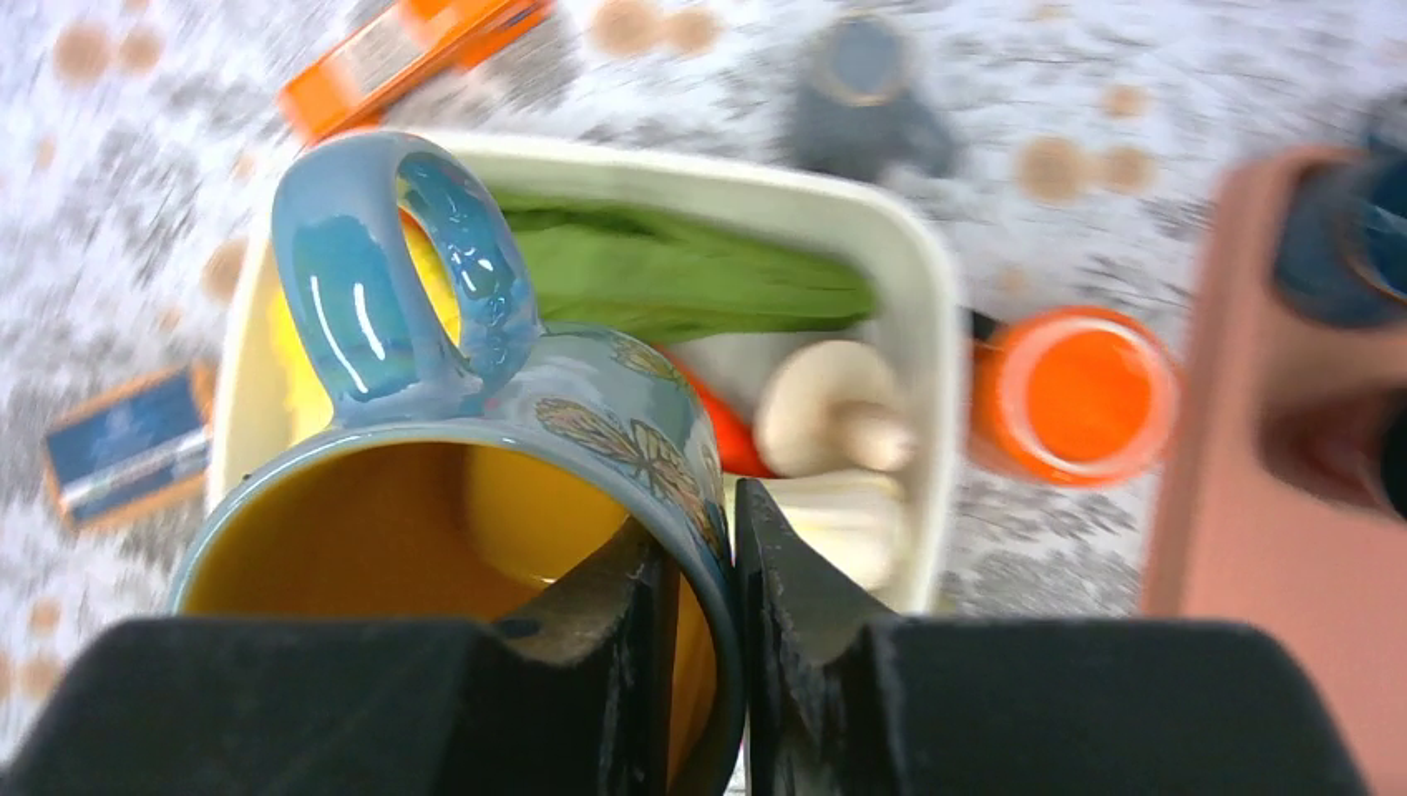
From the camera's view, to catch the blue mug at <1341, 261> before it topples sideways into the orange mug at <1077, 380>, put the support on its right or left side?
Left.
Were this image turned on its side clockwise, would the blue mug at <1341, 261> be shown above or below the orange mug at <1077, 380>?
Below.
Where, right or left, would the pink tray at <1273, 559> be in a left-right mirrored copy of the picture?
Left.
